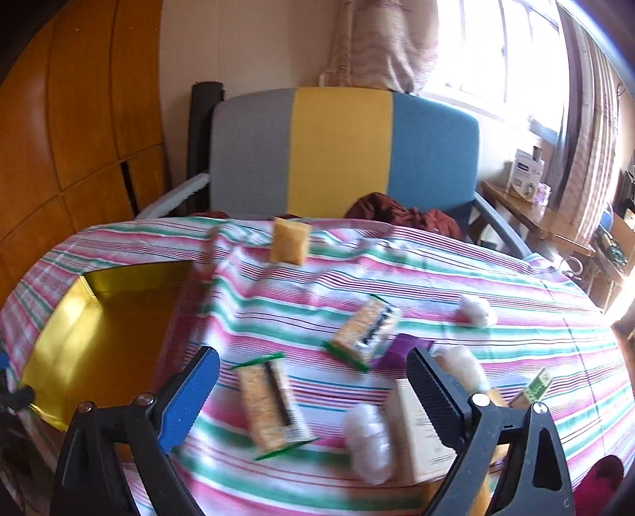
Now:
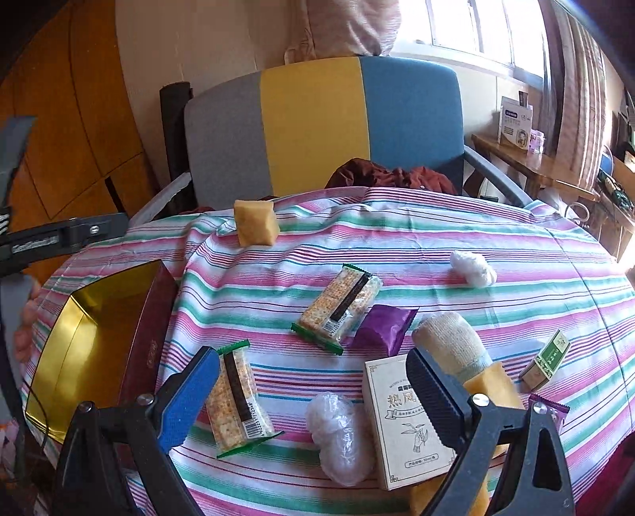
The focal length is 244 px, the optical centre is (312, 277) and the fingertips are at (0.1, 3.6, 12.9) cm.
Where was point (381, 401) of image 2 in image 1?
[410, 412]
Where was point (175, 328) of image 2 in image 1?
[205, 331]
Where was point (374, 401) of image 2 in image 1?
[404, 411]
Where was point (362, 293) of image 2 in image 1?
[385, 321]
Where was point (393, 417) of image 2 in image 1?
[419, 424]
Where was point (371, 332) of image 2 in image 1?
[396, 356]
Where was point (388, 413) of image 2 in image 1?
[415, 421]
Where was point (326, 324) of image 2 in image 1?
[356, 345]
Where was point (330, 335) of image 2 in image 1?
[359, 355]
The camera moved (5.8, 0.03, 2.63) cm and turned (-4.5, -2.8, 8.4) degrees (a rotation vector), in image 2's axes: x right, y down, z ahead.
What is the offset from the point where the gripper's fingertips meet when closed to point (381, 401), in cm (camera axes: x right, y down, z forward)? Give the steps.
In image 1: (410, 412)
Lens distortion: too large to triangulate
Depth by eye ≈ 14.4 cm
Right of the camera ≈ 4.7 cm
Down from the camera ≈ 8.3 cm
From the fingertips = (right, down, depth) − fingertips = (4.7, 8.3, 14.4) − (0.1, 3.6, 12.9) = (4.6, 4.7, 1.5) cm
Between the fingers? no
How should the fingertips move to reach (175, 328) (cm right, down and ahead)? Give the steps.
In image 1: (205, 331)
Lens distortion: too large to triangulate
Depth by eye ≈ 24.7 cm
Right of the camera ≈ -15.8 cm
Down from the camera ≈ 5.9 cm
From the fingertips = (right, down, depth) − fingertips = (-15.8, 5.9, 24.7) − (0.1, 3.6, 12.9) = (-15.9, 2.3, 11.8) cm
Between the fingers? no
